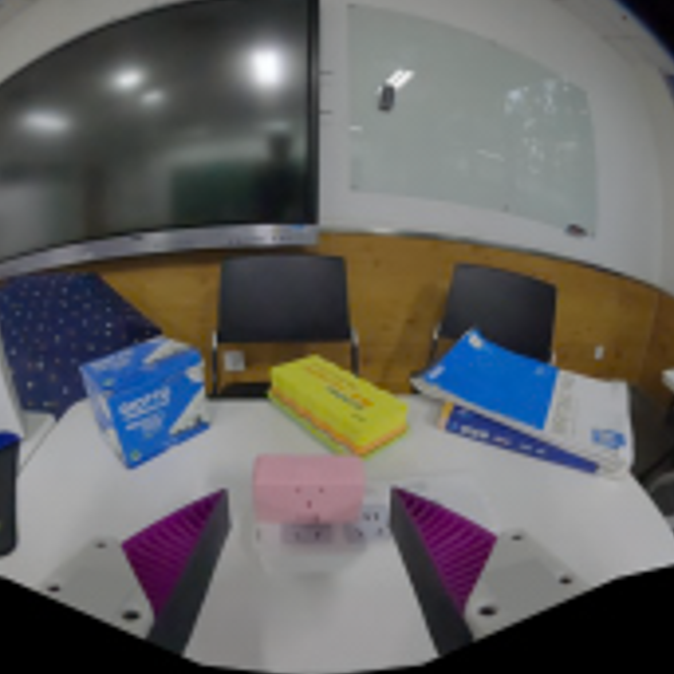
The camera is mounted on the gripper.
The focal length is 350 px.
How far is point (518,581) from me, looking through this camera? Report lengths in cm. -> In this image, the depth of point (518,581) is roughly 6.9 cm.
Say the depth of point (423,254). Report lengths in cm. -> Point (423,254) sits 141.4 cm from the camera.
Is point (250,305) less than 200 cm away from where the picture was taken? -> yes
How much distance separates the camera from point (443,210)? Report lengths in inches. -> Along the camera's viewing axis, point (443,210) is 54.2 in out.
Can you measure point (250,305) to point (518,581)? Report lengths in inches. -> Point (250,305) and point (518,581) sit about 43.4 in from each other.
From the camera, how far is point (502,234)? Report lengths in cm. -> Point (502,234) is at a depth of 145.5 cm.
